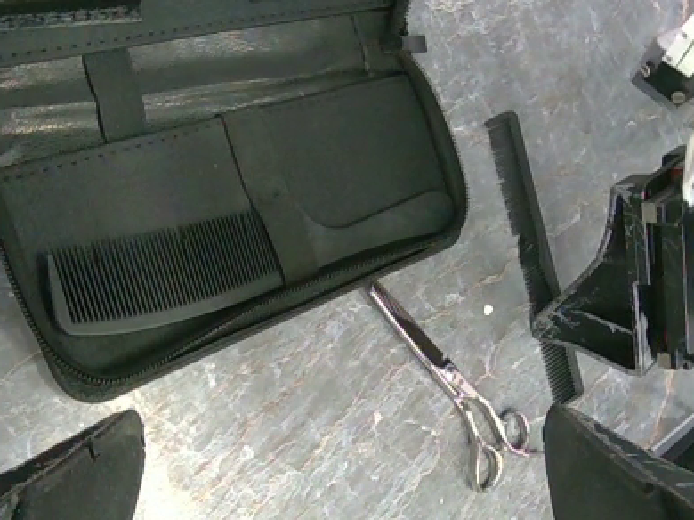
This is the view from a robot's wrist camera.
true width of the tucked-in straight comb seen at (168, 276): 3.5 centimeters
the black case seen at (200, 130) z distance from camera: 28.2 centimeters
